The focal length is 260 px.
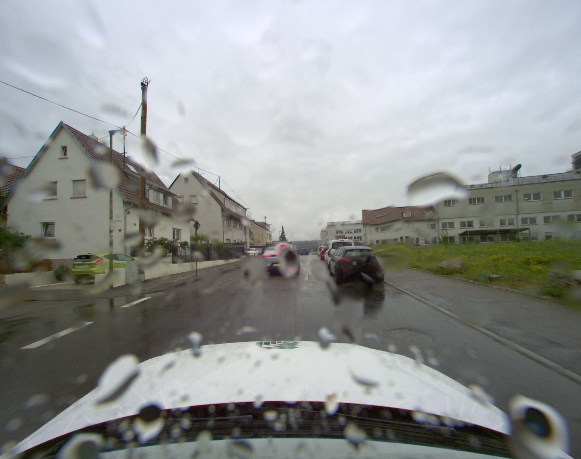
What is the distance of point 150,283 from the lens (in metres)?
10.7

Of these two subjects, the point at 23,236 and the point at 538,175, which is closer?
the point at 23,236

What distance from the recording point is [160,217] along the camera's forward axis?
2069 centimetres

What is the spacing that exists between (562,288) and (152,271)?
1441cm

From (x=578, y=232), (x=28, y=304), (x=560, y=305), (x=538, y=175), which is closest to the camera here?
(x=560, y=305)

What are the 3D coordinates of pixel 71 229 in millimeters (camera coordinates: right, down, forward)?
(-14451, 0, 16249)

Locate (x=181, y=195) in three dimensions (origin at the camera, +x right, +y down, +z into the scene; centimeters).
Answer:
(-1494, -455, 3487)

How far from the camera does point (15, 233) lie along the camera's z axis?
16.4m

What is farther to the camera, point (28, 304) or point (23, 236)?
point (23, 236)

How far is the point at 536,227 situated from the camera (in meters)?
56.1

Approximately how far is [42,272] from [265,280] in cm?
1433

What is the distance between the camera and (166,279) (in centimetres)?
1230

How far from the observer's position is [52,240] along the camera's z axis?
16.3 meters

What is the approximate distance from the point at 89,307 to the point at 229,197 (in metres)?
27.7

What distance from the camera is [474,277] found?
365 inches

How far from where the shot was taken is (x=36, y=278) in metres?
14.6

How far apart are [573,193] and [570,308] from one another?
7012 cm

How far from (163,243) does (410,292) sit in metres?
14.1

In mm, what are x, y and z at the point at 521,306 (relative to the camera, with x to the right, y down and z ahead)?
(4823, 1611, 5811)

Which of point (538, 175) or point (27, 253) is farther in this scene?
point (538, 175)

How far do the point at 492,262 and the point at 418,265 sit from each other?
374 cm

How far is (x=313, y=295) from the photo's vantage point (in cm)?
777

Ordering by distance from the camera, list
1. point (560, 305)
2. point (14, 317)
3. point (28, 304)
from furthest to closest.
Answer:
point (28, 304) > point (14, 317) > point (560, 305)
